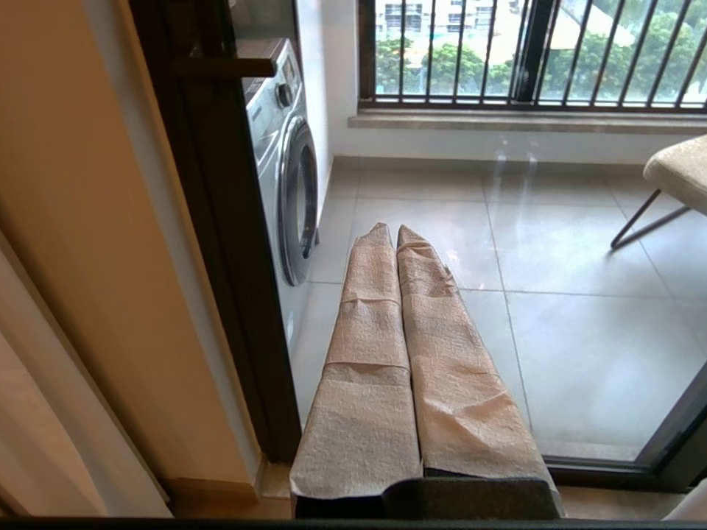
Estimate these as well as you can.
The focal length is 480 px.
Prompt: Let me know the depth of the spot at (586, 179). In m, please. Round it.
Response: Around 2.1 metres.

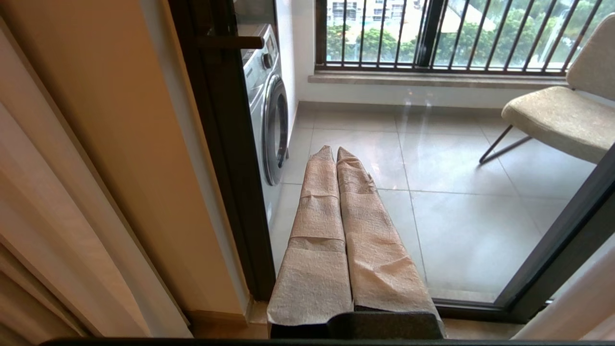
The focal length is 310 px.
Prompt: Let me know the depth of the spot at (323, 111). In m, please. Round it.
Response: Around 2.2 metres.

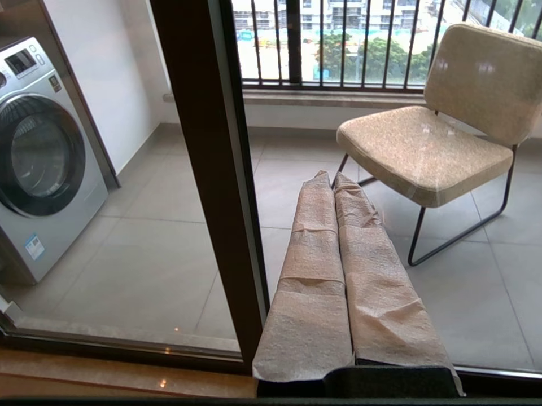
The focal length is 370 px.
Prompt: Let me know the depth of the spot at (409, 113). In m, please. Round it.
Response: Around 1.7 metres.

